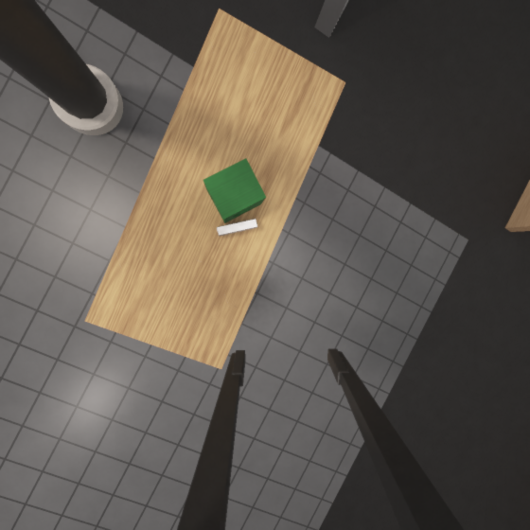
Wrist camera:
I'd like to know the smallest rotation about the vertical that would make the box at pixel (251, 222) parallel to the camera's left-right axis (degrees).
13°

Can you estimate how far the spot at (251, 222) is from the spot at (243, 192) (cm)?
5.5 centimetres

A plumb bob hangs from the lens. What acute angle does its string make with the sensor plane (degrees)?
81°

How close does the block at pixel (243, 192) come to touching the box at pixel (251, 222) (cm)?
0.5 centimetres

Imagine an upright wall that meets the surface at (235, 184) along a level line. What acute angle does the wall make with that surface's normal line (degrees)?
0°

